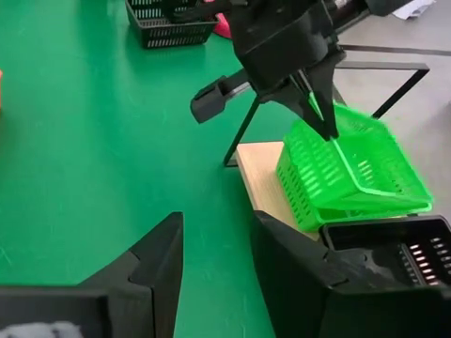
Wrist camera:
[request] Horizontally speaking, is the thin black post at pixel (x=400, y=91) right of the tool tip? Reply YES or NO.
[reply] YES
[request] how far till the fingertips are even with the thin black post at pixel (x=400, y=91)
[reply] Approximately 29.3 centimetres
